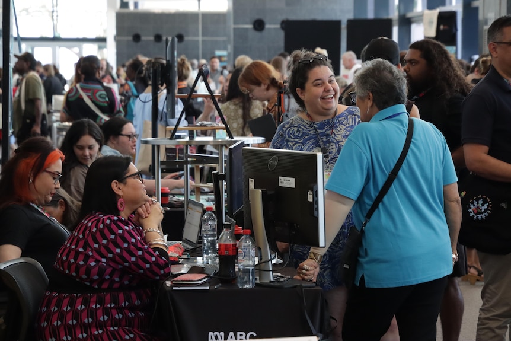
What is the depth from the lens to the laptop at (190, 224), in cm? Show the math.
Edge pixels: (196, 201), (186, 250)
True span parallel to the image plane ≈ 24.9 cm
Span in pixels = √((196 − 186)² + (250 − 201)²) = 50 px
Focal length ≈ 1230 px
Distance from the camera = focal length × true span ÷ span in pixels = 1230 × 24.9 ÷ 50 = 612.5 cm
